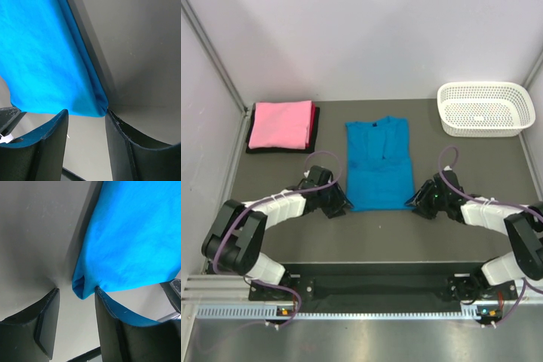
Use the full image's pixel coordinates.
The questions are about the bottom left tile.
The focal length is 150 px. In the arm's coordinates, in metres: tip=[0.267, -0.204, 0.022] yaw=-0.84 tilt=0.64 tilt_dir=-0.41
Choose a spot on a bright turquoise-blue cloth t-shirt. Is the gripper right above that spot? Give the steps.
Bright turquoise-blue cloth t-shirt: pixel (134, 237)
Going straight down, the gripper lands at: (73, 287)
Offset right in the picture ~ 0.070 m
Offset up in the picture ~ 0.042 m
Picture right, in the arm's axes = (cos(yaw), sin(yaw)) = (cos(-0.84), sin(-0.84)) = (0.667, -0.745)
Picture up, in the arm's axes = (-sin(yaw), cos(yaw)) = (0.745, 0.667)
Move = offset right * picture right + offset up * picture up = 0.070 * (0.667, -0.745) + 0.042 * (0.745, 0.667) = (0.078, -0.024) m
Goal = tip + move = (0.267, -0.204) + (0.078, -0.024) = (0.345, -0.228) m
Length of the move = sqrt(0.078**2 + (-0.024)**2) = 0.082 m
Lined up (within 0.02 m)? 0.082 >= 0.02, so no
